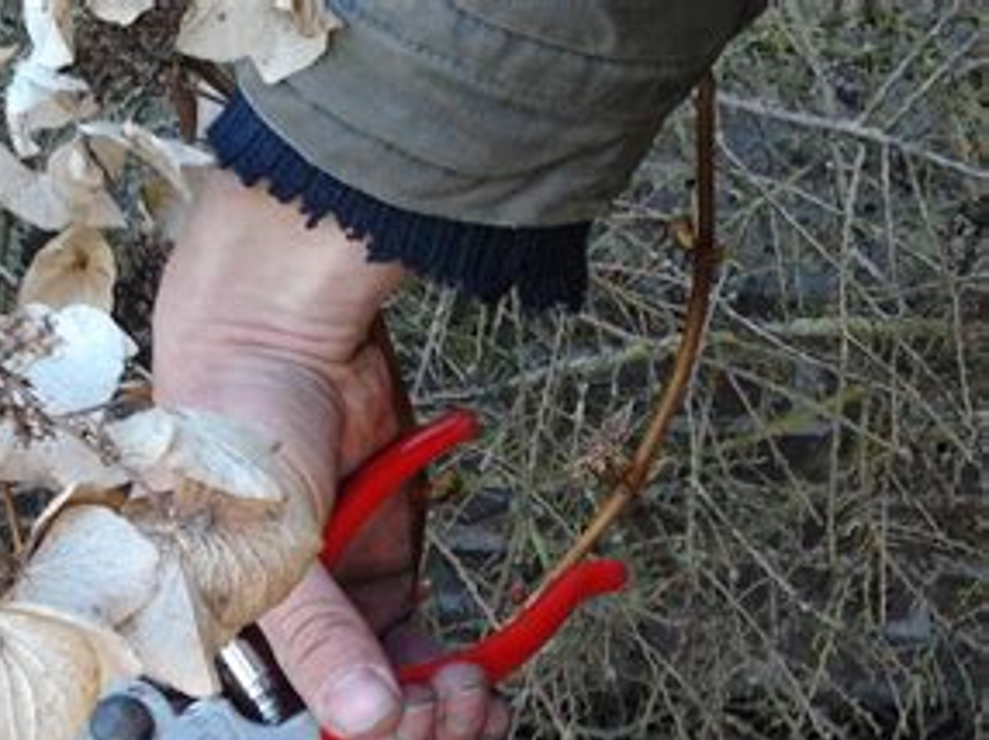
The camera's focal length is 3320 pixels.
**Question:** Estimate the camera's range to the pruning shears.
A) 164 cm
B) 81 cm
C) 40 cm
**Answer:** B

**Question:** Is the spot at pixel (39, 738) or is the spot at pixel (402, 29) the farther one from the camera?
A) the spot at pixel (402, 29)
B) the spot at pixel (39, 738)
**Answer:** A

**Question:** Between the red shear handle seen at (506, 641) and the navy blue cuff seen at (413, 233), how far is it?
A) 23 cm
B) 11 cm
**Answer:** B

